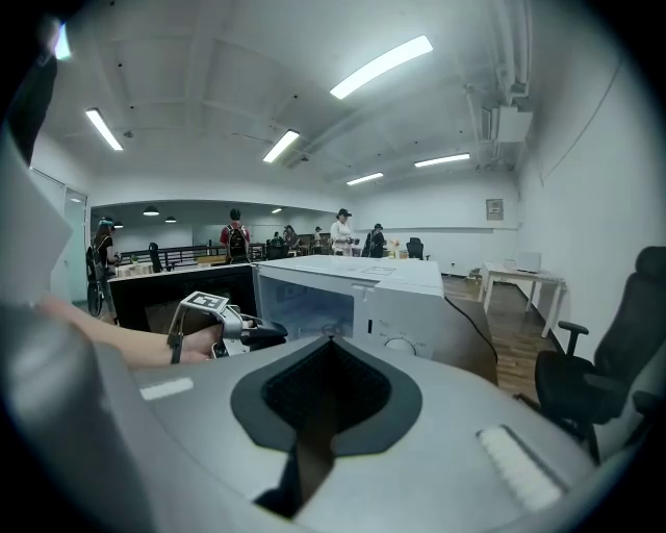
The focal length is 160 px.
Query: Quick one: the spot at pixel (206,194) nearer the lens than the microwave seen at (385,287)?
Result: no
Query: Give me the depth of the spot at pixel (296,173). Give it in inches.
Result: 181 inches
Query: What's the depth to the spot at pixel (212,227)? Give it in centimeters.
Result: 377 centimeters
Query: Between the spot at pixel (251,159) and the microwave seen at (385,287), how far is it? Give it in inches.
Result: 200 inches
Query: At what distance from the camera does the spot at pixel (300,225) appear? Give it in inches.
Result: 220 inches
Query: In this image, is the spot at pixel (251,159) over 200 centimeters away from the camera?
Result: yes
